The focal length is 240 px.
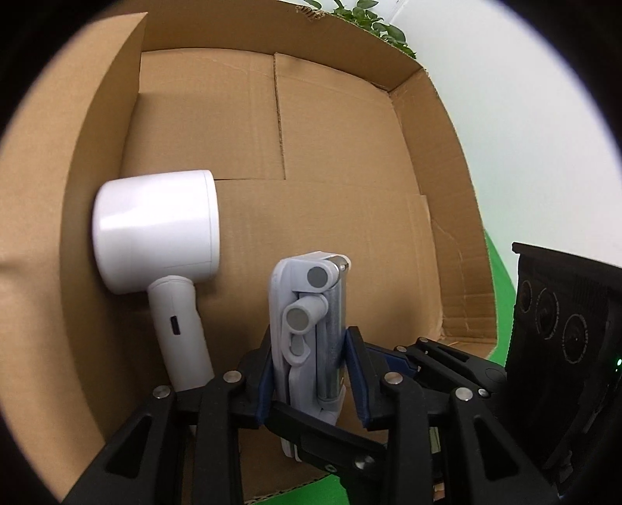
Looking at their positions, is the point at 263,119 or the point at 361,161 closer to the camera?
the point at 263,119

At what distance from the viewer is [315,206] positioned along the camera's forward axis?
19.2cm

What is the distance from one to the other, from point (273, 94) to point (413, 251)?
0.222m

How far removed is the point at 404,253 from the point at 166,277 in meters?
0.219

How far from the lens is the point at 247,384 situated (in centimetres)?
8.0

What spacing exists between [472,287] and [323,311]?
0.731 feet

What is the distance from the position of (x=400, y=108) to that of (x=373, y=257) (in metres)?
0.241

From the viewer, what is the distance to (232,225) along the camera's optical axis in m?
0.157

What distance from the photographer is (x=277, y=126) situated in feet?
0.602

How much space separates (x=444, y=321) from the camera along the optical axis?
26.3 centimetres

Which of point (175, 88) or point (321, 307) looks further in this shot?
point (175, 88)

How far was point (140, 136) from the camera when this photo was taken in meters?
0.124

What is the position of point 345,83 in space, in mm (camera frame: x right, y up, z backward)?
(39, 239, -234)

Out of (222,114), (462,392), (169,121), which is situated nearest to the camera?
(462,392)

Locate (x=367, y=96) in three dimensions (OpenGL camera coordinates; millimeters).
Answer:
(71, 234, -251)

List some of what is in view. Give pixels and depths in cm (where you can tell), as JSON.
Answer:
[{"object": "white hair dryer", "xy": [159, 248], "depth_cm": 8.9}, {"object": "open cardboard box", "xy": [342, 163], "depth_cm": 21.3}, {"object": "plant", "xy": [369, 23]}, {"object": "side wall", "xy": [446, 175], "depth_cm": 24.1}]

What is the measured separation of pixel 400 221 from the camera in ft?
0.796

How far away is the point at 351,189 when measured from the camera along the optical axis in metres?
0.214
